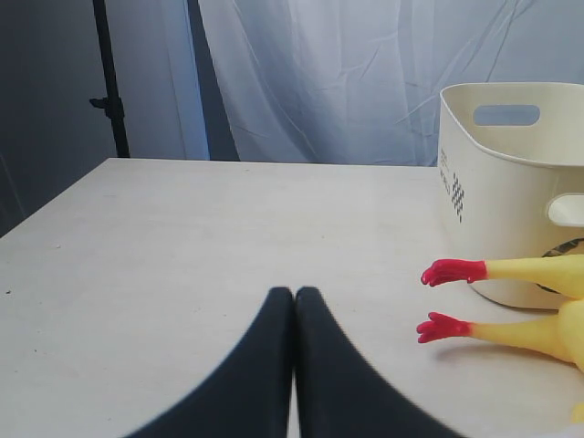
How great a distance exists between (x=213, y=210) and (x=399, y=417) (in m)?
0.528

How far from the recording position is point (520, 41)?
69.5 cm

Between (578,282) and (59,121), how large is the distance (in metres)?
1.198

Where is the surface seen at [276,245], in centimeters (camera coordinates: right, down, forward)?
(-1.6, 5.3, 50.2)

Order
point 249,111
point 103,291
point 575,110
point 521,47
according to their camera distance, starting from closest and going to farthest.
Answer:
point 103,291 → point 575,110 → point 521,47 → point 249,111

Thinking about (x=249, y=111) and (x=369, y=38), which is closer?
(x=369, y=38)

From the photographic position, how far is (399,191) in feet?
1.992

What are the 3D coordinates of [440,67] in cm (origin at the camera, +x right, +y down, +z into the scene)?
(24.4, -21.5, 73.8)

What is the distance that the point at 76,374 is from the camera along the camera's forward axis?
1.164ft

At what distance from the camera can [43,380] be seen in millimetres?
350

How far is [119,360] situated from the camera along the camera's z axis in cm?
36.4

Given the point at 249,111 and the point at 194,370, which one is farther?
the point at 249,111

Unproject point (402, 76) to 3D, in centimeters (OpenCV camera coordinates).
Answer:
(19.0, -20.7, 76.2)

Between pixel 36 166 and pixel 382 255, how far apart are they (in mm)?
1141

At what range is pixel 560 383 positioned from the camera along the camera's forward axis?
0.331 metres

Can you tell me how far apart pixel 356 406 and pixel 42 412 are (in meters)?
0.342

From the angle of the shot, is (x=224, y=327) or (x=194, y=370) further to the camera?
(x=224, y=327)

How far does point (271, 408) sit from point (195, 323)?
352 millimetres

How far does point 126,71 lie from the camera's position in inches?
41.98

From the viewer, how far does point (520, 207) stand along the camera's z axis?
34.6cm

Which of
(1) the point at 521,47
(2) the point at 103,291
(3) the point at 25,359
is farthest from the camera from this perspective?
(1) the point at 521,47

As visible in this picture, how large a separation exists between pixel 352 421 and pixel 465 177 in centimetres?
38.5

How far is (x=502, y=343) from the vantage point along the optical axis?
34.9cm
